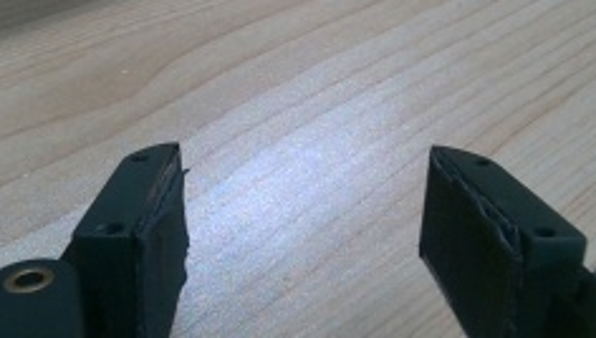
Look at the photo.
which farther pixel column 109, row 334 vs pixel column 231, row 162 = Pixel column 231, row 162.
distant one of pixel column 321, row 228, pixel column 109, row 329 = Pixel column 321, row 228.
pixel column 208, row 74 depth value = 15.6 cm.
